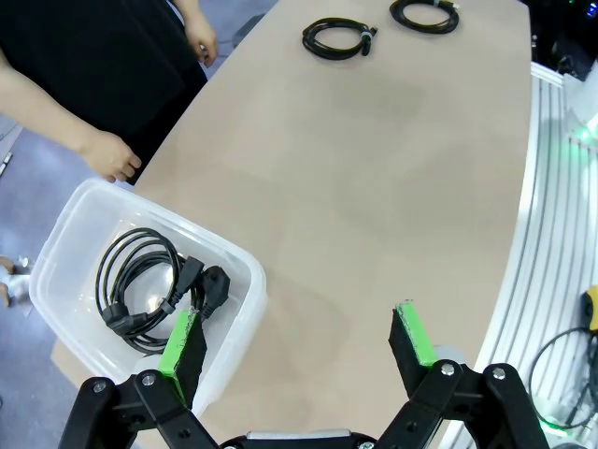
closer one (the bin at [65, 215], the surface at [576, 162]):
the bin at [65, 215]
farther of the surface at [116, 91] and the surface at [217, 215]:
the surface at [116, 91]
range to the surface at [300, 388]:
39cm
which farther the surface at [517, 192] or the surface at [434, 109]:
the surface at [434, 109]
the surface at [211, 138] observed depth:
56cm
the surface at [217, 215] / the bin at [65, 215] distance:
23cm
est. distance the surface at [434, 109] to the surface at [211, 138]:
38cm
